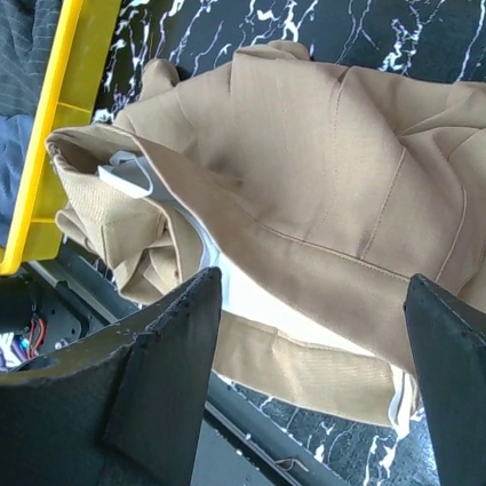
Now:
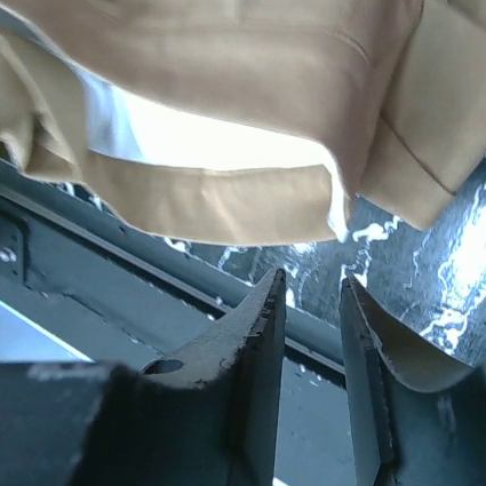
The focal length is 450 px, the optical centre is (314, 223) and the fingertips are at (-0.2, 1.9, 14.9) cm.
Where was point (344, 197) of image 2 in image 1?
[412, 406]
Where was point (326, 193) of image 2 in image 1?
[384, 383]
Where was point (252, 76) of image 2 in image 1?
[362, 304]
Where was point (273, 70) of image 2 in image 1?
[379, 304]
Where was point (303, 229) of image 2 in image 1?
[360, 408]
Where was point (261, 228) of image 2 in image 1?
[321, 396]
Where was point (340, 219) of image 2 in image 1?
[407, 421]
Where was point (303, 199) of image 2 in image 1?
[363, 382]
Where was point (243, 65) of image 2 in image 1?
[355, 293]
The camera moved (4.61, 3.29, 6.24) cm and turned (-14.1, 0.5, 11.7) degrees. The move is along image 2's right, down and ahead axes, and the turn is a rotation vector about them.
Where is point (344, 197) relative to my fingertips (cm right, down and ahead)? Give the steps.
Same point in image 1: (412, 406)
Lens distortion: small
With the camera's turn undone = (412, 406) rotated by (14.1, -0.5, -11.7) degrees = (424, 266)
Parallax in x = 424 − 344 = 80 px
Pixels from centre = 424 − 314 = 110 px
Depth = (focal length × move right − pixels from centre × move ahead) ÷ parallax = (450 × 4.61 − 110 × 6.24) ÷ 80 = (2074.5 − 686.4) ÷ 80 = 1388.1 ÷ 80 = 17.4 cm
Right of the camera = (x − centre x) × depth ÷ focal length = (344 − 314) × 17.4 ÷ 450 = 1.2 cm
Down from the camera = (y − centre y) × depth ÷ focal length = (197 − 223) × 17.4 ÷ 450 = -1.0 cm
Offset = (right, down, depth) − fingertips = (1.2, -1.0, 17.4) − (-0.2, 1.9, 14.9) = (1.4, -2.9, 2.5) cm
Between the fingers? no
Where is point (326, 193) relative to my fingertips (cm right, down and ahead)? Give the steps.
Same point in image 1: (384, 383)
Lens distortion: small
With the camera's turn undone = (384, 383) rotated by (14.1, -0.5, -11.7) degrees = (395, 251)
Parallax in x = 395 − 326 = 69 px
Pixels from centre = 395 − 314 = 81 px
Depth = (focal length × move right − pixels from centre × move ahead) ÷ parallax = (450 × 4.61 − 81 × 6.24) ÷ 69 = (2074.5 − 505.44) ÷ 69 = 1569.06 ÷ 69 = 22.7 cm
Right of the camera = (x − centre x) × depth ÷ focal length = (326 − 314) × 22.7 ÷ 450 = 0.6 cm
Down from the camera = (y − centre y) × depth ÷ focal length = (193 − 223) × 22.7 ÷ 450 = -1.5 cm
Offset = (right, down, depth) − fingertips = (0.6, -1.5, 22.7) − (-0.2, 1.9, 14.9) = (0.8, -3.4, 7.8) cm
Between the fingers? no
